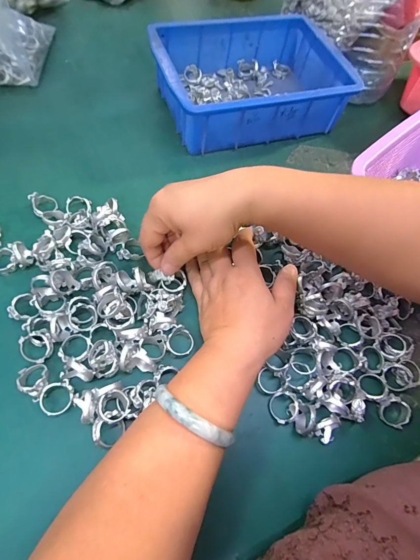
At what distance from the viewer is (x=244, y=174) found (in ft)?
0.818

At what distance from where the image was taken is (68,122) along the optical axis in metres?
0.415

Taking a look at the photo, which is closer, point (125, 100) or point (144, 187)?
point (144, 187)

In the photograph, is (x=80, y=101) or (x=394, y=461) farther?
(x=80, y=101)

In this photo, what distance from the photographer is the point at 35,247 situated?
1.053 feet

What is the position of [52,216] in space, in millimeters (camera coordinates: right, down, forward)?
(-169, -68, 347)

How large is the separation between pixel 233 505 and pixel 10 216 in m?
0.348

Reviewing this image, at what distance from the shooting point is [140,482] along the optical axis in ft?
0.640

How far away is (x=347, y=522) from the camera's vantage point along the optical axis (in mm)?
196

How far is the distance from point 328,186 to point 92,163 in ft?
0.940

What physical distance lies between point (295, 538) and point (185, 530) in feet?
0.227

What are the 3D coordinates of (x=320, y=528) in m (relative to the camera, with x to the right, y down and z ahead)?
(0.069, 0.154, 0.200)

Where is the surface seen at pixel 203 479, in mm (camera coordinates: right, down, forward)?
(-4, 129, 210)

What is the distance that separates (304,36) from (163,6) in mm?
273

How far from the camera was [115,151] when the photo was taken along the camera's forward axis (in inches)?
15.80

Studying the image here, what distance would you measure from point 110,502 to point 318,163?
1.421 feet

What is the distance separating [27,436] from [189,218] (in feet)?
0.711

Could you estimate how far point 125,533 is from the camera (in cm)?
17.9

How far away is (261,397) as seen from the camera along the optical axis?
28.9 centimetres

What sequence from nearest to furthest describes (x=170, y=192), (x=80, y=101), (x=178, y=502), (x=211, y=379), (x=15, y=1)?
(x=178, y=502) → (x=211, y=379) → (x=170, y=192) → (x=80, y=101) → (x=15, y=1)

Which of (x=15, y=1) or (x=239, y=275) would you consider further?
(x=15, y=1)

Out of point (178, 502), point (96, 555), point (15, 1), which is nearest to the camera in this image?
point (96, 555)

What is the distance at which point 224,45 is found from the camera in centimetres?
46.2
